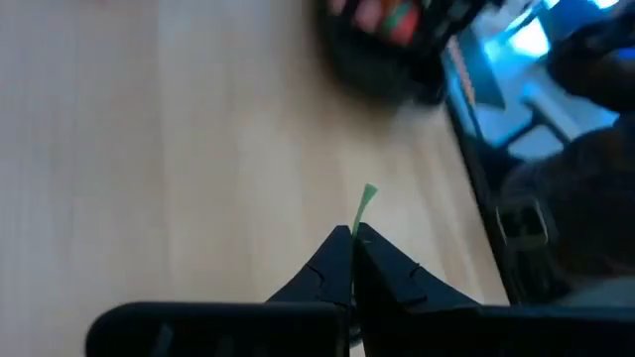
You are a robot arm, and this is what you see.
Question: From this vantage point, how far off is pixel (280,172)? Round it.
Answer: About 0.25 m from the camera.

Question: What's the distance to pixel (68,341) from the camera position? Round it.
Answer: 0.15 m or so.

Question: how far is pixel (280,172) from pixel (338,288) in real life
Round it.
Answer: roughly 0.19 m

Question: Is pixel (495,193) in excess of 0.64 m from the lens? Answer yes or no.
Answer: no

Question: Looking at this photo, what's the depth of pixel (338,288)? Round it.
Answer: The depth is 0.06 m.

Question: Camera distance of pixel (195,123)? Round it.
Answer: Estimated at 0.22 m.

